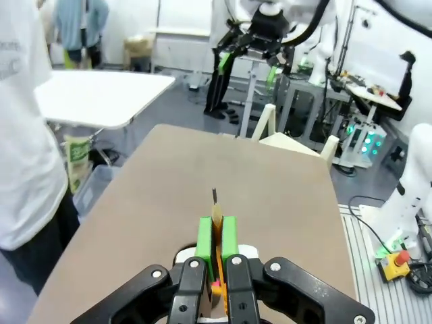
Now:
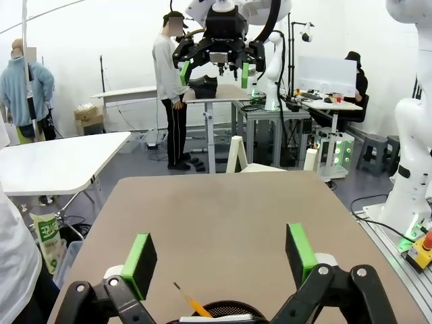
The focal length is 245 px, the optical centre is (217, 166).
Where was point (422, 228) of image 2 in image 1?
[402, 244]
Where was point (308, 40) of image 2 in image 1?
[367, 27]
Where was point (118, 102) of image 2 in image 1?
[169, 39]
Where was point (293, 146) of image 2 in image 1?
[328, 122]
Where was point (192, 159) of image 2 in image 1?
[229, 110]
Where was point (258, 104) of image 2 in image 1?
[303, 74]
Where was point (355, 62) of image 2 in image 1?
[406, 63]
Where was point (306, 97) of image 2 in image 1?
[352, 81]
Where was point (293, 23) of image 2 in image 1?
[356, 7]
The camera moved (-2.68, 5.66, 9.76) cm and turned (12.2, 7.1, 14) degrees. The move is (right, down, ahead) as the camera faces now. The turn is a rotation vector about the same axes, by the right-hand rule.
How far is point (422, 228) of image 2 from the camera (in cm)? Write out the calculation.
In image 1: (402, 244)
Lens distortion: too large to triangulate
Estimated depth ≈ 53.7 cm
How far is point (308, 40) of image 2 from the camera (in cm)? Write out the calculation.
In image 1: (367, 27)
Lens distortion: too large to triangulate
Estimated depth ≈ 225.0 cm
